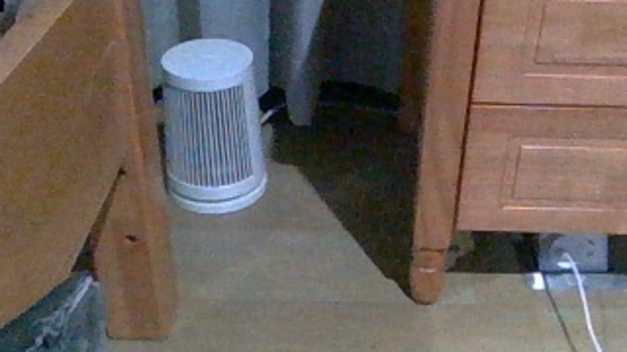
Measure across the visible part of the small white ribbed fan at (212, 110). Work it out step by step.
True size ~ 21.1 cm
Edges: (208, 39), (218, 211)
Apparent size = sqrt((218 - 208)**2 + (211 - 39)**2) = 172 px
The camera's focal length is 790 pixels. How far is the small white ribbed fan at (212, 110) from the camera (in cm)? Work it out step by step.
Depth = focal length * true size / apparent size = 790 * 21.1 / 172 = 96.9 cm
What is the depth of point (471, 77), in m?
0.710
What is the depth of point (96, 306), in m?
0.098
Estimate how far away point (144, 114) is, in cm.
66.1
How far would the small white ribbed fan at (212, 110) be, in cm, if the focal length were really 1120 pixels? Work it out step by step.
Depth = focal length * true size / apparent size = 1120 * 21.1 / 172 = 137.4 cm
